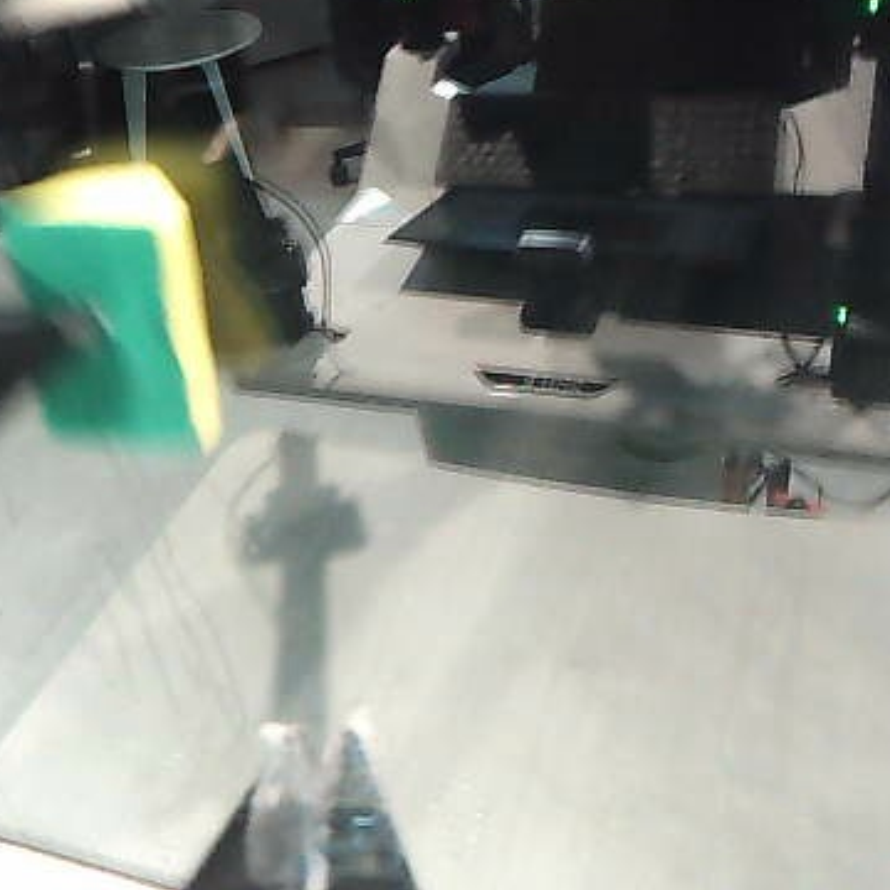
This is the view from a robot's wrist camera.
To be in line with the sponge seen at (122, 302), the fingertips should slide 12.1 cm to the left.
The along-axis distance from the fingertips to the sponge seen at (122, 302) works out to 31.6 cm.
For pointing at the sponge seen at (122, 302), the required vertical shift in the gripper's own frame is down.
